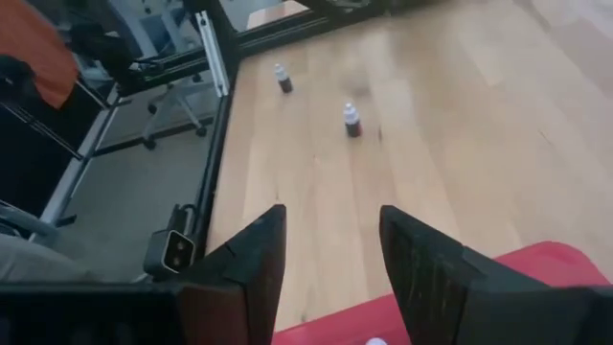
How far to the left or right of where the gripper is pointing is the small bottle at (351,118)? Right 4.6 cm.
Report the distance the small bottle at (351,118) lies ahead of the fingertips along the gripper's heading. 29.1 cm.
